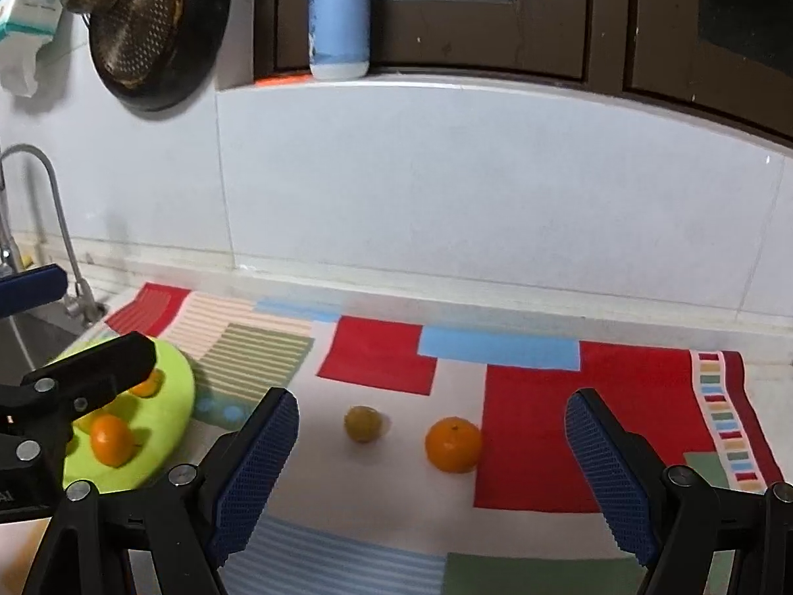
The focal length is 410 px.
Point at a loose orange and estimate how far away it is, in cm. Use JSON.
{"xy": [454, 445], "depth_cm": 26.2}
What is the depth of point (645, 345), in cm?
38.3
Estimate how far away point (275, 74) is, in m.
0.397
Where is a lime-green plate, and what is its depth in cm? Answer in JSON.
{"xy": [179, 386], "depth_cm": 29.8}
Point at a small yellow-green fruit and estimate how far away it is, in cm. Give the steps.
Location: (364, 423)
Edges: (345, 413), (381, 436)
Size in pixels = √((381 - 345)² + (436 - 413)²) = 43 px
Physical size ≈ 3.2 cm
Depth = focal length × physical size / size in pixels = 410 × 3.2 / 43 = 30.5 cm
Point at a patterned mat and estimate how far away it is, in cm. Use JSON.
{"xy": [525, 418], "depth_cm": 31.8}
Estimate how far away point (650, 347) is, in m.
0.381
